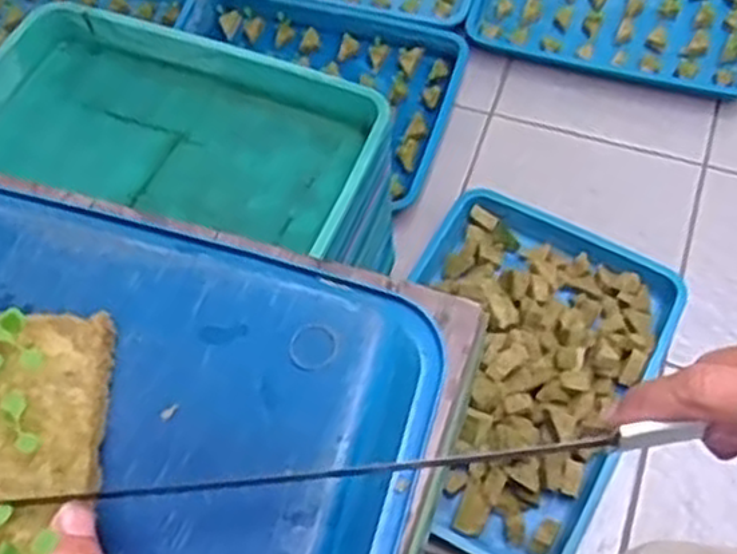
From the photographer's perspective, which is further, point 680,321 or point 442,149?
point 442,149

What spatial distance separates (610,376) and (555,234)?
189 mm

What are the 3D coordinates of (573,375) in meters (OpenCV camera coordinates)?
(0.233, 0.112, 1.044)

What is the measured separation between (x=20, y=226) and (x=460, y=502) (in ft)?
2.357

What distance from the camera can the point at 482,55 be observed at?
1.295 m

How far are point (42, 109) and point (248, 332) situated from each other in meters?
0.667

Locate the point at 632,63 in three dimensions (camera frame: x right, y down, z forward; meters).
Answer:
(0.367, -0.297, 1.258)

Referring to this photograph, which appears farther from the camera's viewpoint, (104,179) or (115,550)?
(104,179)

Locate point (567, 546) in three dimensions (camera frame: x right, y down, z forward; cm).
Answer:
(21.6, 29.1, 99.7)

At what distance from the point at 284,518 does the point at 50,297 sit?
138 mm

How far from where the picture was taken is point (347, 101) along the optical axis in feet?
3.018

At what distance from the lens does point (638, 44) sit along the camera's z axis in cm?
128.6

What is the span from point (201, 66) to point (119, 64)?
3.68 inches

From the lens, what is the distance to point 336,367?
362mm

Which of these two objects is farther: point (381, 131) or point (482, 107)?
point (482, 107)

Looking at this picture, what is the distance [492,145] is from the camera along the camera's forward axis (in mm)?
1270

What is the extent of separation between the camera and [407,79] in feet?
4.224

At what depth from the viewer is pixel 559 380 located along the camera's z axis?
40.93 inches

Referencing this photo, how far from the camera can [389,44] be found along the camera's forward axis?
1300 millimetres

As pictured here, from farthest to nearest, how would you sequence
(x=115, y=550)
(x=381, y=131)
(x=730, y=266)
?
1. (x=730, y=266)
2. (x=381, y=131)
3. (x=115, y=550)

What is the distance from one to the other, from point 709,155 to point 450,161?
344mm

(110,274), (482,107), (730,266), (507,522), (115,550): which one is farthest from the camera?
(482,107)

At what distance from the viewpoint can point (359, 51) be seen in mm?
1316
